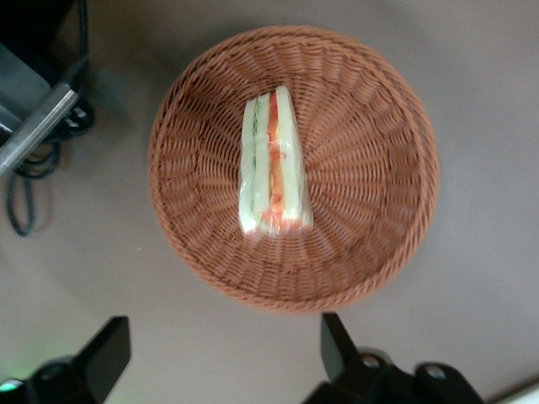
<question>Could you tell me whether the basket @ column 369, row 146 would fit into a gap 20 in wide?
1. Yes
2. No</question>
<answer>1.</answer>
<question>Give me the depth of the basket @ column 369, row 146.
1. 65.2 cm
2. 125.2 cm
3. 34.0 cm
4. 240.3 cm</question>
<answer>3.</answer>
